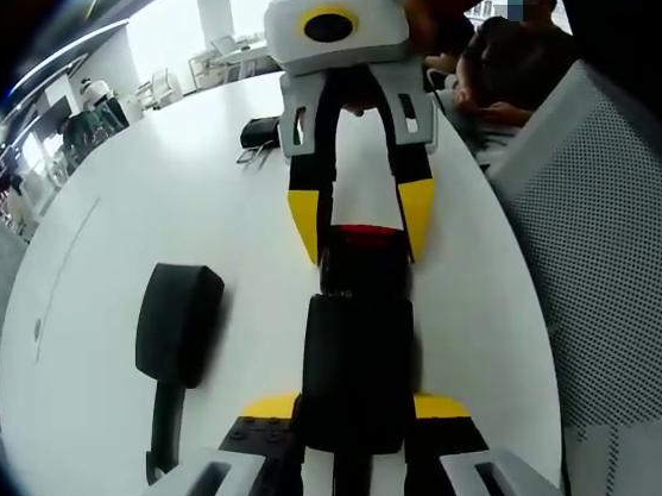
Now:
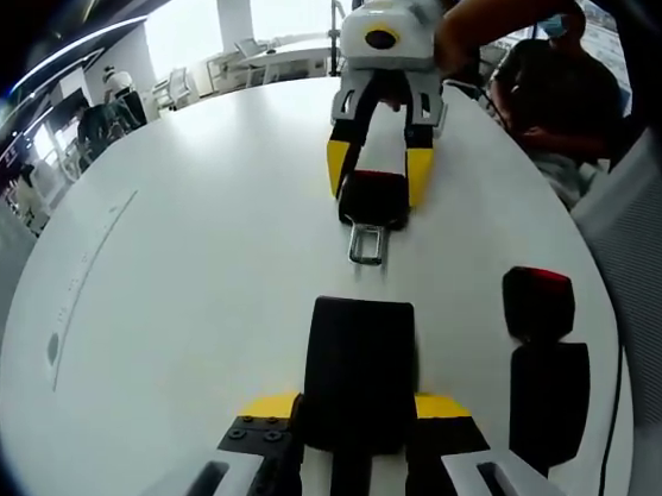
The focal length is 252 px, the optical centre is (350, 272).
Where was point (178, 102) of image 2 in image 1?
[161, 102]
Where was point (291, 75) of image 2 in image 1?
[266, 69]
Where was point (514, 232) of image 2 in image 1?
[381, 191]
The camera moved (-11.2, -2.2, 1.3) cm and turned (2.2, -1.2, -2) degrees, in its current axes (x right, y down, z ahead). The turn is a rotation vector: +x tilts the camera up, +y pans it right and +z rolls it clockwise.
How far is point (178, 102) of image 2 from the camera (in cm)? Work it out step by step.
In image 1: (161, 102)
Lens distortion: too large to triangulate
Depth ~ 226.3 cm
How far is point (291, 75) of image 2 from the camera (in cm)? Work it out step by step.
In image 1: (266, 69)
Lens distortion: too large to triangulate
Depth ~ 170.7 cm
